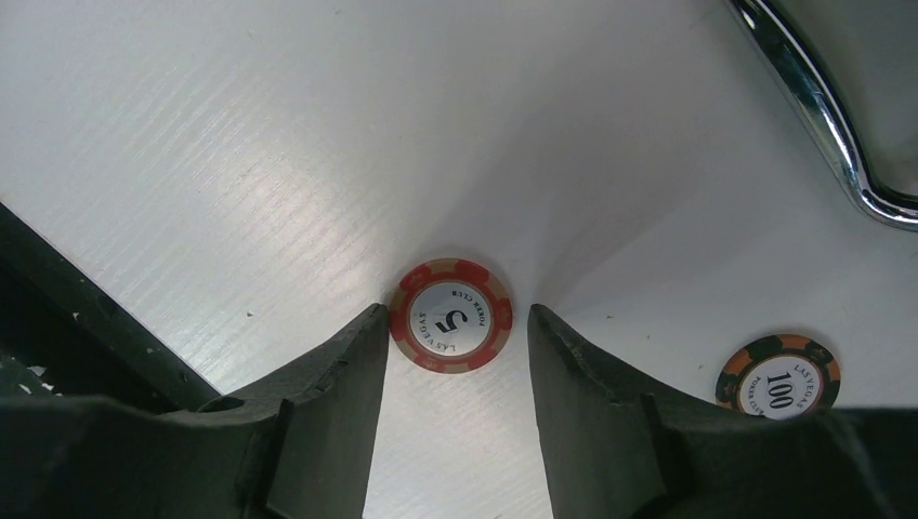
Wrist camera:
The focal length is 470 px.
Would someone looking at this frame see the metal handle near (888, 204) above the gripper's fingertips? Yes.
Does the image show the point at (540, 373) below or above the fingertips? Below.
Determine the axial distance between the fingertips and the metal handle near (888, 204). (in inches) Roughly 0.5in.
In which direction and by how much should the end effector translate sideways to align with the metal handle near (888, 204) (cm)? 12.2cm to the right.
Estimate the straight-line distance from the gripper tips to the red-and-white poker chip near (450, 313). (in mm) Roughly 3mm.
